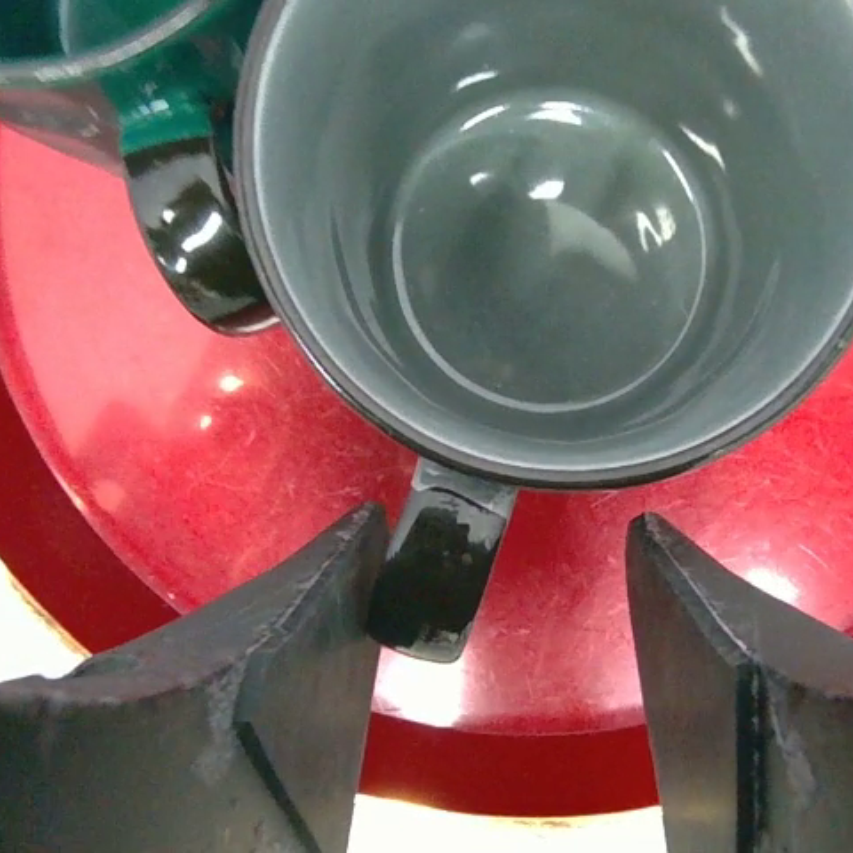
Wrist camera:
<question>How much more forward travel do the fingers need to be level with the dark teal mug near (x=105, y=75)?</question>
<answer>roughly 23 millimeters</answer>
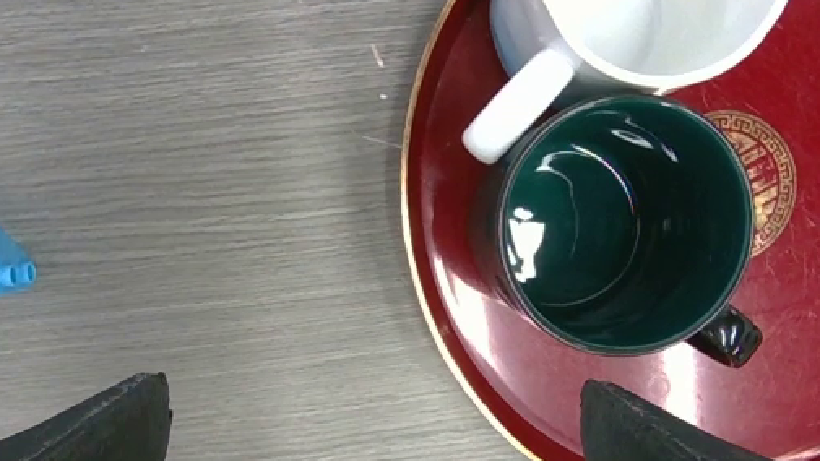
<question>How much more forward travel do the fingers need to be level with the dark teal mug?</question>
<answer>roughly 142 millimeters</answer>
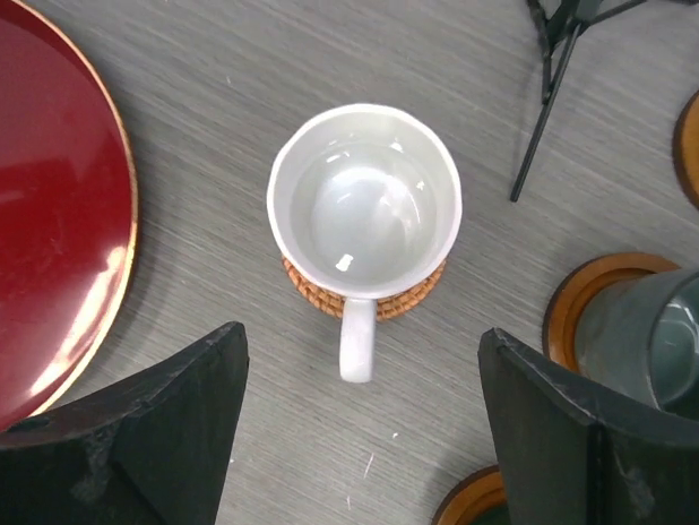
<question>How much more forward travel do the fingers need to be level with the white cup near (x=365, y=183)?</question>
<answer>roughly 152 millimeters</answer>
